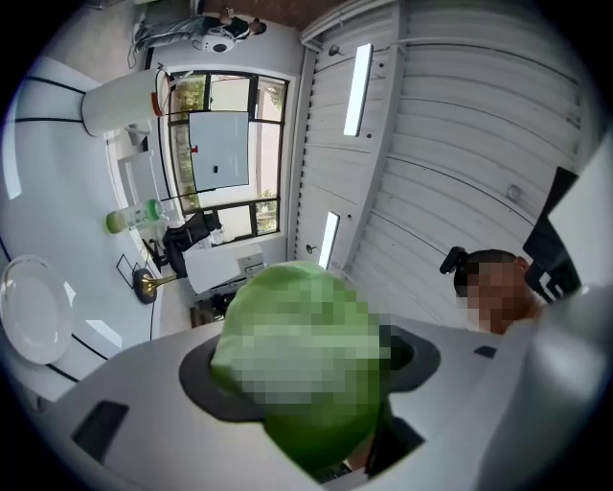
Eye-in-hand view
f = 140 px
Along the camera's viewing axis, the surface at (241, 130) is 1.8 m out.
Going straight from the surface at (180, 208) to the surface at (256, 177) covers 1.7 m.
Looking through the camera, the surface at (180, 208) is about 2.3 m away.
